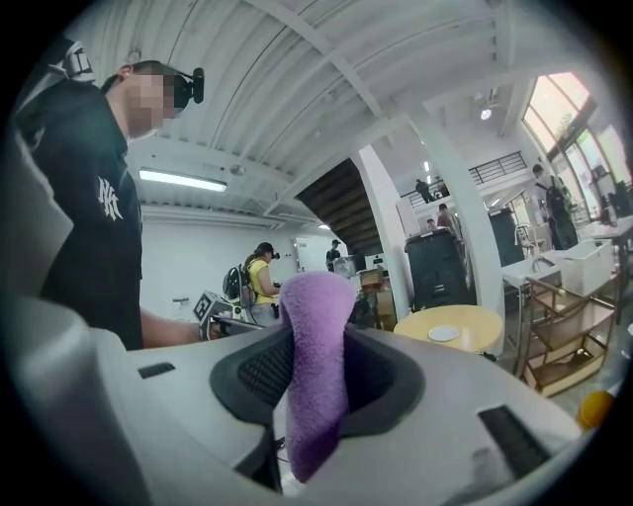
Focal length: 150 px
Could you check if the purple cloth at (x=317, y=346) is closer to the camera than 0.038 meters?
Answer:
no
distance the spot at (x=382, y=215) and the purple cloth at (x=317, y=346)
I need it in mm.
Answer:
about 1707 millimeters
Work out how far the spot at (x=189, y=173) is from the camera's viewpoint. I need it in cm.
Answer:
about 159.5 centimeters
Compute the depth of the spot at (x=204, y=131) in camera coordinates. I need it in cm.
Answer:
about 114.4 centimeters
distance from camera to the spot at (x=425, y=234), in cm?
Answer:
about 130.0 centimeters
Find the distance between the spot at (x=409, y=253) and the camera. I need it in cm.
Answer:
about 146.4 centimeters
